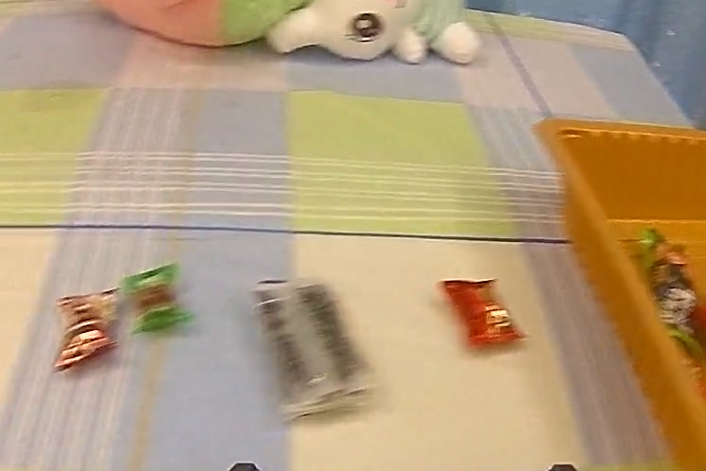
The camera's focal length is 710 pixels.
Which sits closer to the frame's left border: the green candy at pixel (154, 298) or the black bar?
the green candy
From the camera's view, to catch the green candy at pixel (154, 298) before it topples sideways into the black bar, put the support on its right or left side?
right
